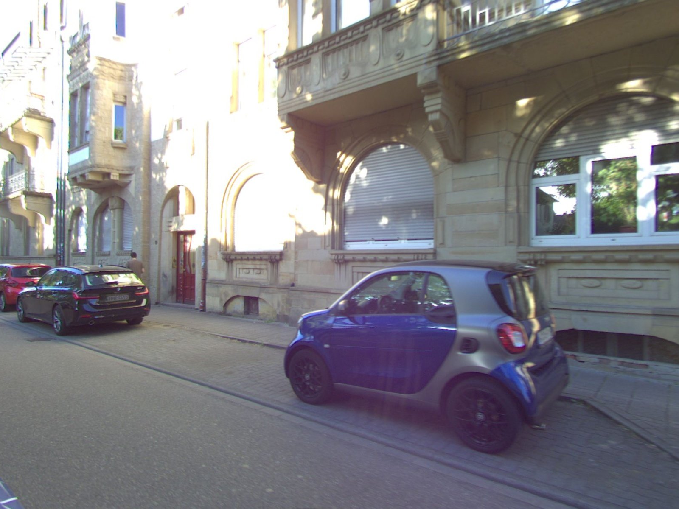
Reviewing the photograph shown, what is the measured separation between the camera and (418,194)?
309 inches

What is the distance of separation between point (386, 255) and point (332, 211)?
1.62 metres

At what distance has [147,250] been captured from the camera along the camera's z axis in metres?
13.8

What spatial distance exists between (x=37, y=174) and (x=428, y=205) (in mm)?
21317

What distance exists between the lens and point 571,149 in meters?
6.42

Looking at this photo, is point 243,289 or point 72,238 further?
point 72,238

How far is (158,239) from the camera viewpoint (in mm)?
13596

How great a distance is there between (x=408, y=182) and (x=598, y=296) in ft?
11.5

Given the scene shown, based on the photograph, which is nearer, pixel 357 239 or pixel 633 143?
pixel 633 143

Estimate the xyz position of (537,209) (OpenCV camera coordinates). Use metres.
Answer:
(3.01, -0.67, 6.70)

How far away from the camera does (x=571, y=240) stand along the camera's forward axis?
21.2ft

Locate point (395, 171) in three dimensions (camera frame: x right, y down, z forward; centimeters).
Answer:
(105, -153, 812)

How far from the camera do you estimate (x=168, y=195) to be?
44.0 feet

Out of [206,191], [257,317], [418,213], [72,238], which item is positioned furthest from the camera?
[72,238]

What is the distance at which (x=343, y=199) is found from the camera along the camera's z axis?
29.0ft

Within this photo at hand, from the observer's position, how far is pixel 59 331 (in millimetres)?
8641

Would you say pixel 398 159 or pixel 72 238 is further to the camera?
pixel 72 238

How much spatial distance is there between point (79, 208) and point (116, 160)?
598 centimetres

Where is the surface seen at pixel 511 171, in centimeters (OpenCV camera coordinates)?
(262, -125, 670)

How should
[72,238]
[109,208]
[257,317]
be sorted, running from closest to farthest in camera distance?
[257,317] < [109,208] < [72,238]

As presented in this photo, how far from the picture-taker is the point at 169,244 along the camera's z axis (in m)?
13.5

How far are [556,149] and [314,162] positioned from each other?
4.31 metres

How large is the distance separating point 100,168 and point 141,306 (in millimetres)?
7037
